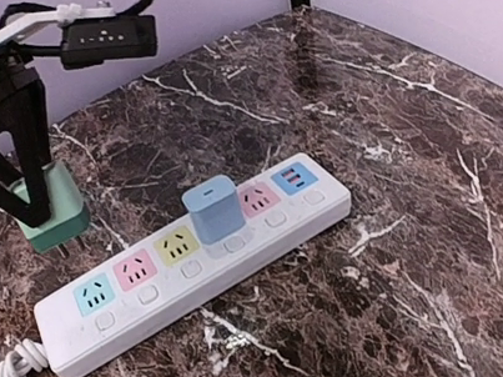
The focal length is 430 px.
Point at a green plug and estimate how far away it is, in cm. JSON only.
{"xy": [68, 222], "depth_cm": 23.7}
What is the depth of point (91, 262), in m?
0.407
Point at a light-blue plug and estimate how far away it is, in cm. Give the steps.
Position in the image: (212, 206)
Edges: (204, 182), (227, 235)
Apparent size = √((227 - 204)² + (235 - 182)²) = 58 px
Actual size ≈ 4.9 cm
Distance from the camera = focal length × actual size / apparent size = 430 × 4.9 / 58 = 36.3 cm
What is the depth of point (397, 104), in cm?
50.0
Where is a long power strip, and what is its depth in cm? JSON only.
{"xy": [171, 272], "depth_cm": 34.9}
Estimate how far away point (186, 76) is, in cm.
60.7
